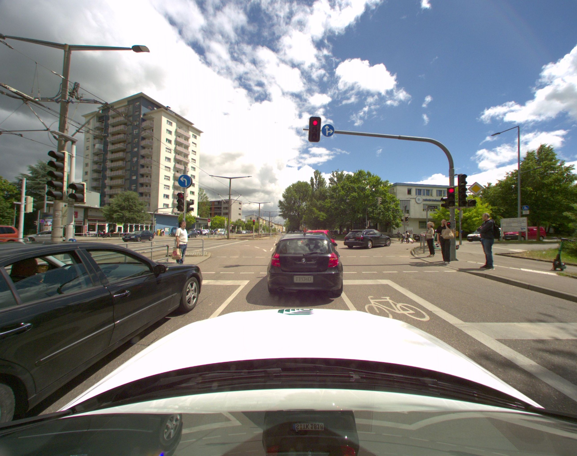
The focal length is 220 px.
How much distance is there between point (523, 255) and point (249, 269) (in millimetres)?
15743

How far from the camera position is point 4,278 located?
1.64 meters

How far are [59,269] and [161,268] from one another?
44.2 inches

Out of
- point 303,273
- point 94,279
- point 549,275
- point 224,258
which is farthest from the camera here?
point 224,258

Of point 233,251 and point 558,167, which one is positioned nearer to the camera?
point 233,251

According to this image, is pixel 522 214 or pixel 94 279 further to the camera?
pixel 522 214

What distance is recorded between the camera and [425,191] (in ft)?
148

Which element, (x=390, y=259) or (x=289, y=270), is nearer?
(x=289, y=270)

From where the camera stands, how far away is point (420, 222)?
4424 cm

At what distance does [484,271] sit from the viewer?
665 centimetres

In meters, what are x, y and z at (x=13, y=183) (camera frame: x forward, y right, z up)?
(51.97, -67.29, 10.33)

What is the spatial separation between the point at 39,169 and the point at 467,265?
289 feet

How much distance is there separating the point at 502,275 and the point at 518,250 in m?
11.5

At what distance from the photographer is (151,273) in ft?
10.5

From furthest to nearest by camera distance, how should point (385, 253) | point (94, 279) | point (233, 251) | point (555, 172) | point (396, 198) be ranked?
point (396, 198) → point (555, 172) → point (233, 251) → point (385, 253) → point (94, 279)

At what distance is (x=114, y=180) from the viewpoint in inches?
2688

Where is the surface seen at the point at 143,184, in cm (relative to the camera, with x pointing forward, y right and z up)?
(6436, -4458, 1247)

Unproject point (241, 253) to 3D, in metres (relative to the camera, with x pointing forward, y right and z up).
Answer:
(12.94, -3.06, -1.61)

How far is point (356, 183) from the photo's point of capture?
134 ft

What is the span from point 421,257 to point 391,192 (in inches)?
1444

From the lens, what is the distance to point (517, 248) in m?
14.4

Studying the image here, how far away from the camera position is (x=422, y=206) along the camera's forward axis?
139 feet

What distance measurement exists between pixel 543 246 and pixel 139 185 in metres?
80.2
